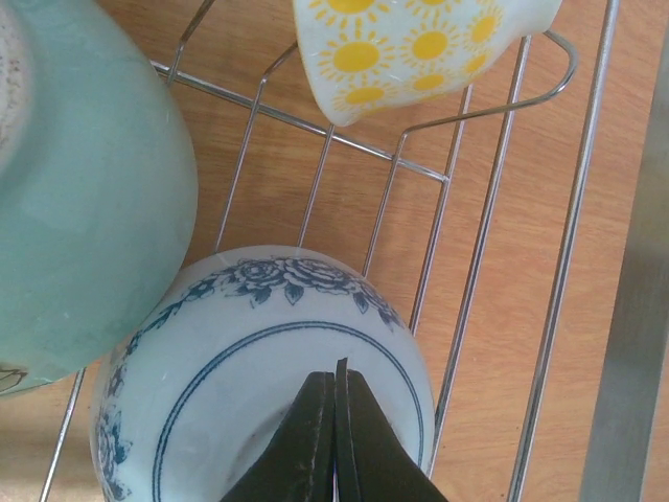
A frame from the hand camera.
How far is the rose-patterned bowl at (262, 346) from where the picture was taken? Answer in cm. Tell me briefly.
Looks like 10.5cm.
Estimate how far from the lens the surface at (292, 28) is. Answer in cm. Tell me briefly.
About 18.0cm.
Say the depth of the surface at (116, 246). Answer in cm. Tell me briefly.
8.8cm.
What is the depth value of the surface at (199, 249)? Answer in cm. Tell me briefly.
16.6cm or so.
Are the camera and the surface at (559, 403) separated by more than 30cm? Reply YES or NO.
NO
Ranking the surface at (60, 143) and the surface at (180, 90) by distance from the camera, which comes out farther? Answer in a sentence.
The surface at (180, 90) is more distant.
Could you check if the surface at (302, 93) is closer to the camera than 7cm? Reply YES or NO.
NO
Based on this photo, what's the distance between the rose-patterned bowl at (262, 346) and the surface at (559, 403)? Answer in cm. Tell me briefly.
approx 21.7cm
